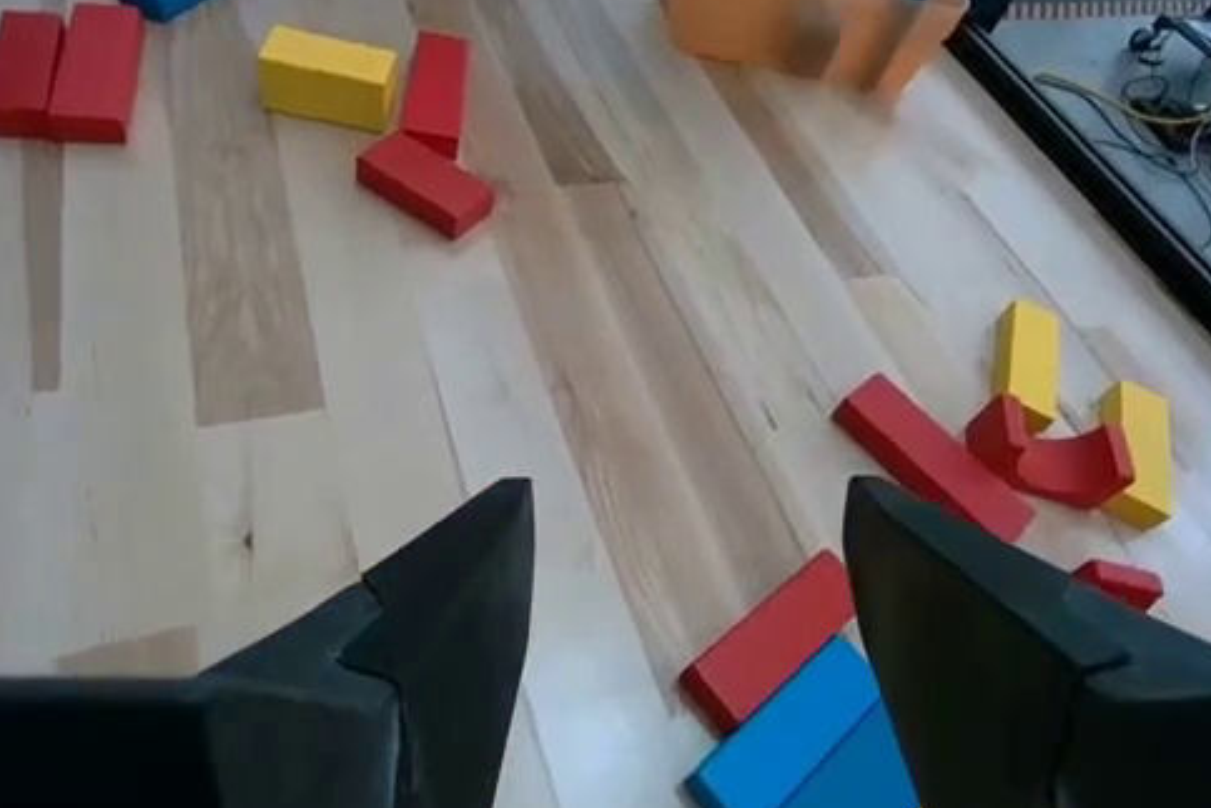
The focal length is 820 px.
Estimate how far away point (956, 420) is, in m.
0.387
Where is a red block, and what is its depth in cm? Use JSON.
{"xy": [758, 656], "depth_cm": 27.6}
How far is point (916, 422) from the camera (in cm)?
36.1
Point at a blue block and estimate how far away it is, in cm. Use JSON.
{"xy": [768, 756], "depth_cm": 25.6}
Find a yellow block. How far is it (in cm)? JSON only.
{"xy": [324, 74], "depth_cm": 39.0}
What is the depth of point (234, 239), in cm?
35.1
